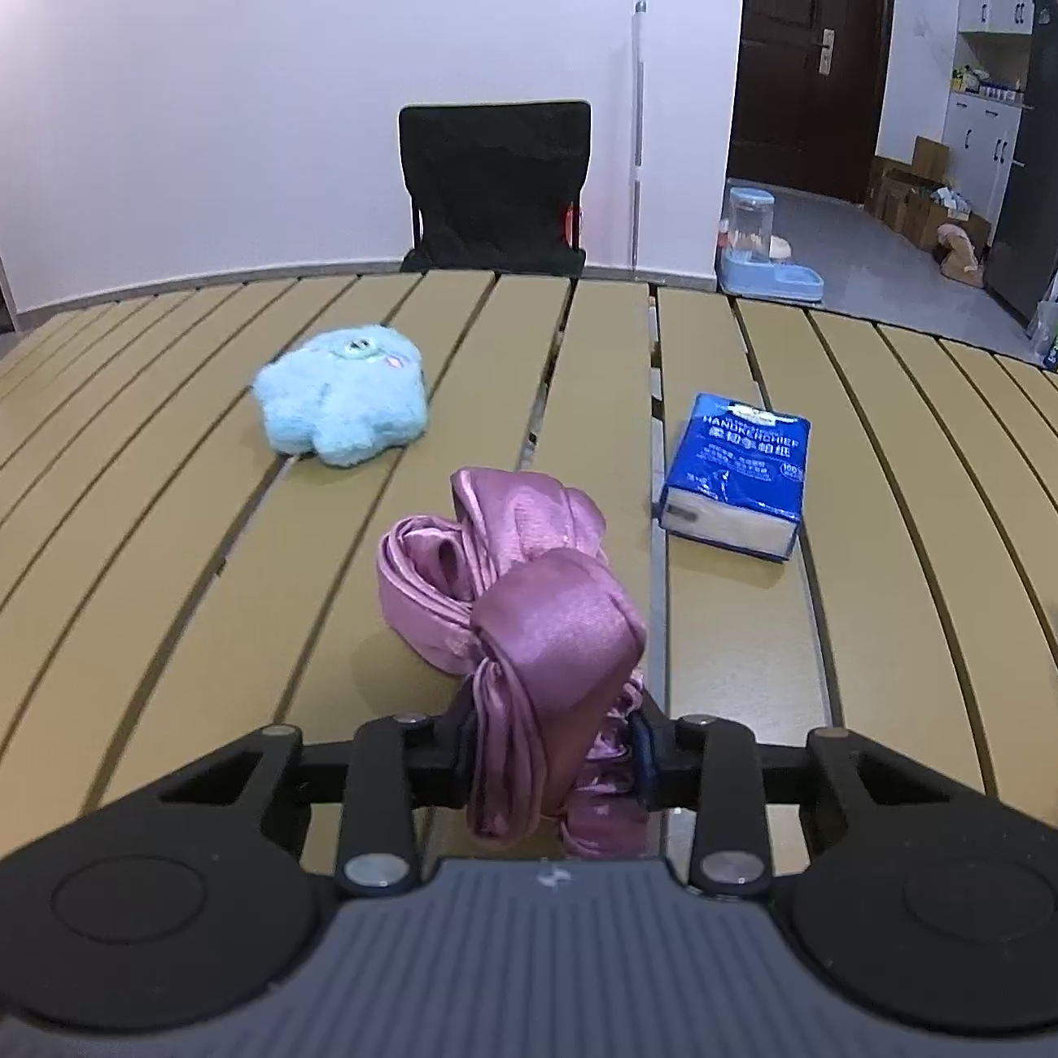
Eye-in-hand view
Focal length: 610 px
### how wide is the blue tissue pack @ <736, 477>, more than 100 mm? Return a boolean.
False

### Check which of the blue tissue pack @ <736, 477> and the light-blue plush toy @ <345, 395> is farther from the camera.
The light-blue plush toy

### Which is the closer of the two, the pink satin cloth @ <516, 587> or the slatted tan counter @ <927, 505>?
The pink satin cloth

